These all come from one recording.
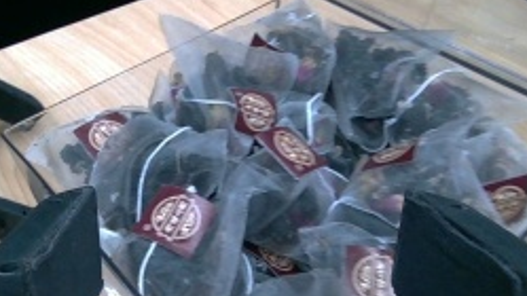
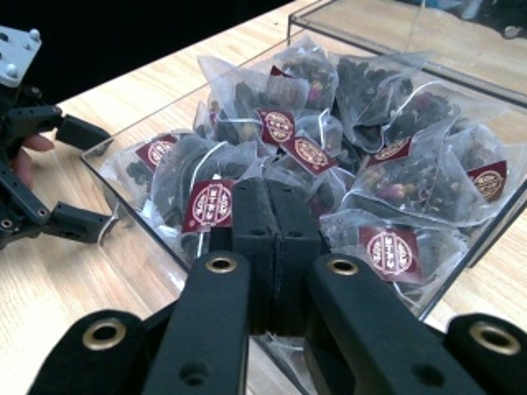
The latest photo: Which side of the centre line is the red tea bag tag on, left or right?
right
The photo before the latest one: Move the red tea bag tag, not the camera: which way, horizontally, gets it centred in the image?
right
